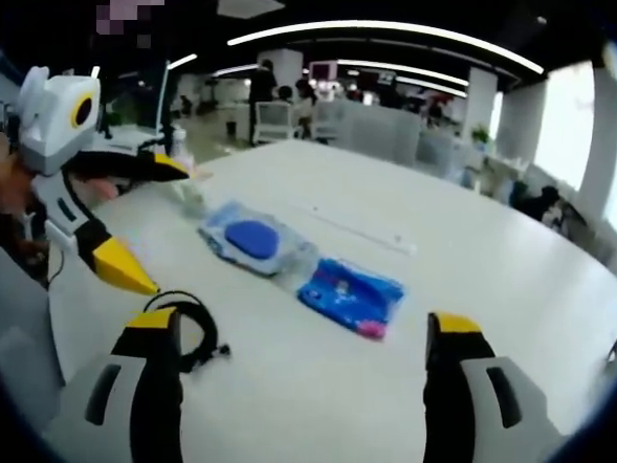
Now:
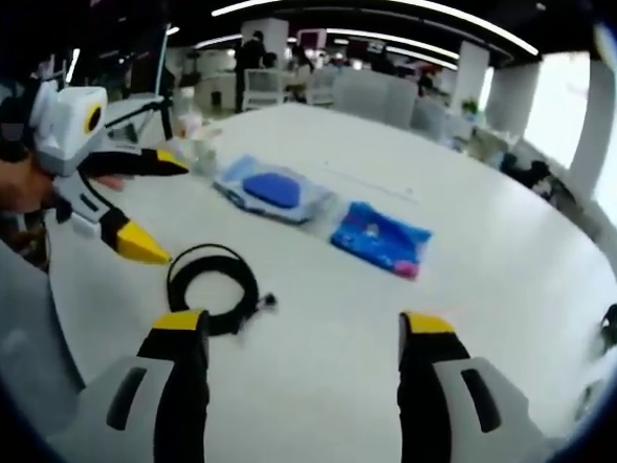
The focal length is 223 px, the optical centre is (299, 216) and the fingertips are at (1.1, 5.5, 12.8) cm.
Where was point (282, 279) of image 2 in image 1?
[242, 331]
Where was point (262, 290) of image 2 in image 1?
[220, 339]
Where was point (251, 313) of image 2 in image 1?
[207, 359]
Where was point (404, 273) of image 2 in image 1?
[369, 334]
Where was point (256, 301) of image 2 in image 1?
[213, 348]
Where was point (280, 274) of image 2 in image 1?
[241, 327]
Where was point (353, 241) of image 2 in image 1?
[320, 297]
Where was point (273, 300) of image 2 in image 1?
[229, 350]
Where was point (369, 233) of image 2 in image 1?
[338, 289]
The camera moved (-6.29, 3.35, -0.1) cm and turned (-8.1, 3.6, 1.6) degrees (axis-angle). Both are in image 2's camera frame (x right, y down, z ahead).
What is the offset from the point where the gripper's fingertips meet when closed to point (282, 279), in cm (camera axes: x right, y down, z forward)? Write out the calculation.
Same point in image 1: (242, 331)
Lens distortion: too large to triangulate
Estimated depth ≈ 25.6 cm
Right of the camera ≈ -2.1 cm
Down from the camera ≈ 7.5 cm
From the fingertips = (right, down, depth) - fingertips = (-2.1, 7.5, 25.6) - (1.1, 5.5, 12.8) = (-3.2, 2.0, 12.8) cm
Is that point where the fingertips would close? no
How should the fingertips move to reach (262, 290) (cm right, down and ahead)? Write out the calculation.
Same point in image 1: (220, 339)
Lens distortion: too large to triangulate
Estimated depth ≈ 24.1 cm
Right of the camera ≈ -4.3 cm
Down from the camera ≈ 8.5 cm
From the fingertips = (right, down, depth) - fingertips = (-4.3, 8.5, 24.1) - (1.1, 5.5, 12.8) = (-5.4, 3.0, 11.3) cm
Is that point where the fingertips would close? no
